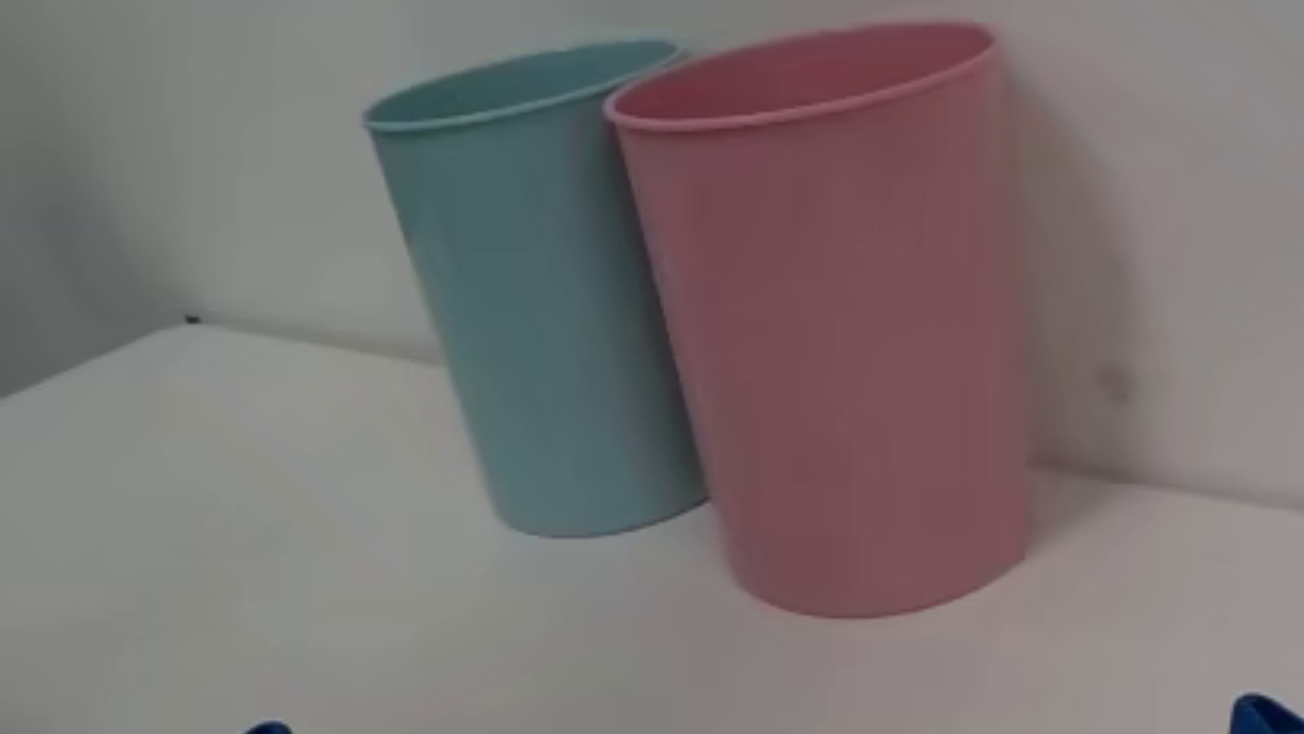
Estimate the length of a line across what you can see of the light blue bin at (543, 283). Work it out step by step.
Actual span ≈ 26.3 cm
Edge pixels: (517, 60), (601, 537)
Span in the image = sqrt((601 - 517)^2 + (537 - 60)^2) = 484 px
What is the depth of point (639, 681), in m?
0.532
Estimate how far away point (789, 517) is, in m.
0.533
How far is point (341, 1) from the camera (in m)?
0.806
